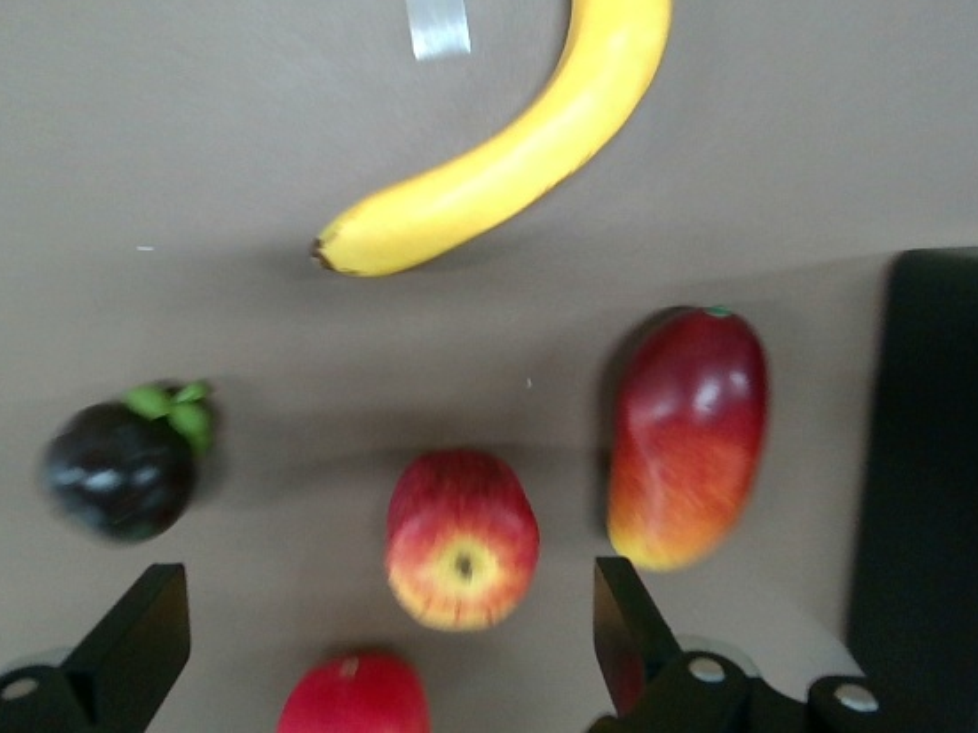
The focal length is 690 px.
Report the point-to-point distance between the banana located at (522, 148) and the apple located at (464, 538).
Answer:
155 mm
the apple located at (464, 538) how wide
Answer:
63 mm
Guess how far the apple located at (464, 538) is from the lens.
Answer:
275 mm
